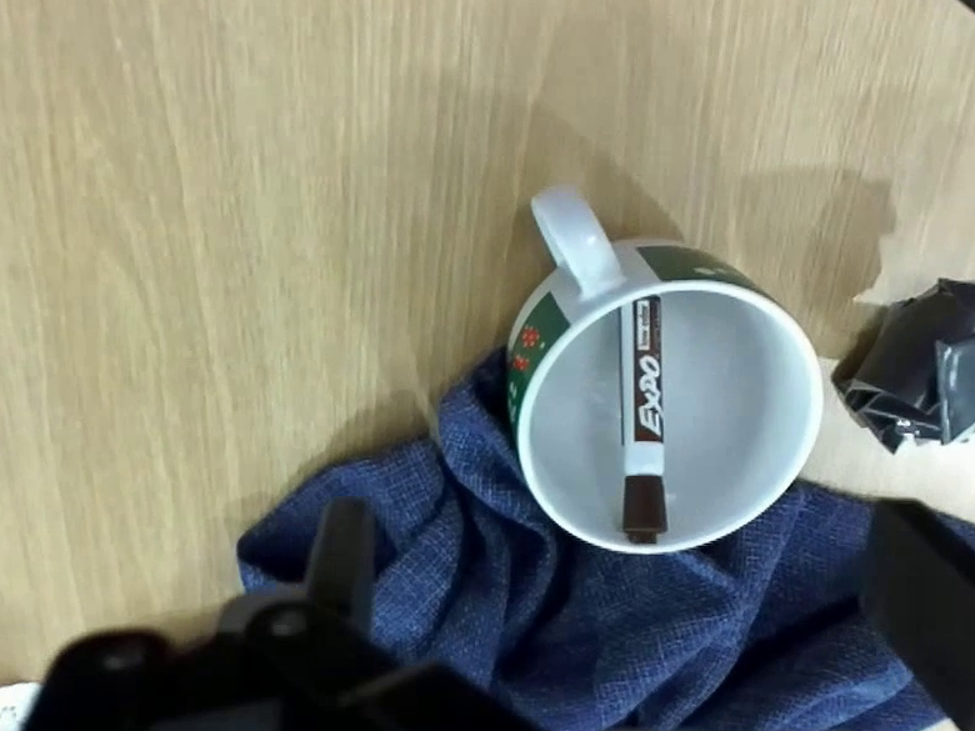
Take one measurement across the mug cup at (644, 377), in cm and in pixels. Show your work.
Physical size ≈ 12.3 cm
Edges: (509, 354), (821, 408)
Apparent size = √((821 − 509)² + (408 − 354)²) = 317 px
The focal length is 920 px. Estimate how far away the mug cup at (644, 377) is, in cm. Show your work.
Depth = focal length × physical size ÷ apparent size = 920 × 12.3 ÷ 317 = 35.7 cm
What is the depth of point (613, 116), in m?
0.386
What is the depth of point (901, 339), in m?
0.413
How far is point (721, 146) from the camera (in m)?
0.396
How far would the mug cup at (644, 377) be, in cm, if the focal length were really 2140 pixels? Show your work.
Depth = focal length × physical size ÷ apparent size = 2140 × 12.3 ÷ 317 = 83.0 cm
